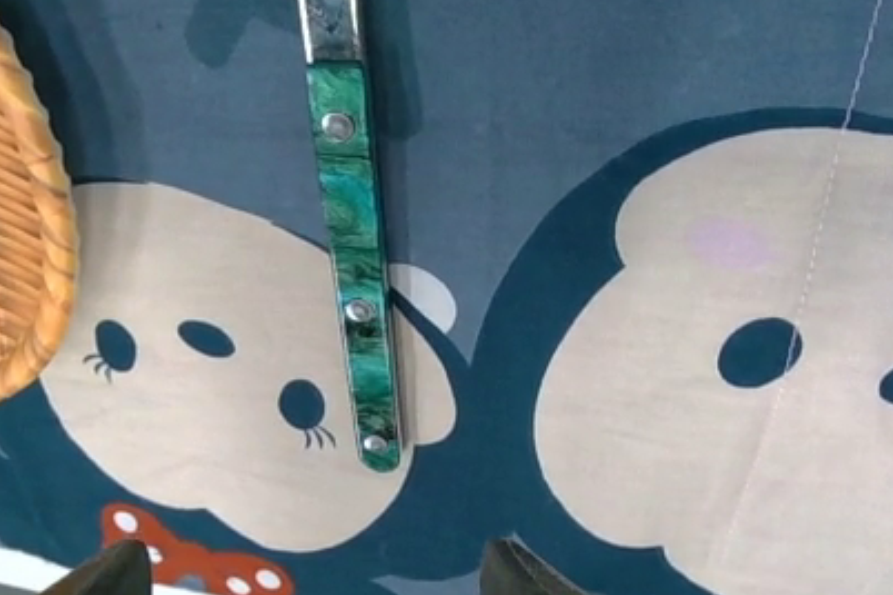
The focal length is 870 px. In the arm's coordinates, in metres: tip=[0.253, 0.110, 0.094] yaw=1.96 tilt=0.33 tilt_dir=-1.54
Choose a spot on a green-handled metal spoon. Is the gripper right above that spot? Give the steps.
Green-handled metal spoon: at (354, 247)
Going straight down, the gripper lands at: (420, 296)
Error right in the picture ≈ -0.015 m
Error up in the picture ≈ 0.015 m
Picture right, in the arm's axes = (cos(yaw), sin(yaw)) = (cos(1.96), sin(1.96)) = (-0.379, 0.925)
Picture up, in the arm's axes = (-sin(yaw), cos(yaw)) = (-0.925, -0.379)
Move = error right × picture right + error up × picture up = -0.015 × (-0.379, 0.925) + 0.015 × (-0.925, -0.379) = (-0.008, -0.020) m
Target = tip + move = (0.253, 0.110) + (-0.008, -0.020) = (0.245, 0.090) m
Distance to move = √((-0.008)² + (-0.020)²) = 0.022 m
Lined up (within 0.02 m)? 0.022 ≥ 0.02, so no
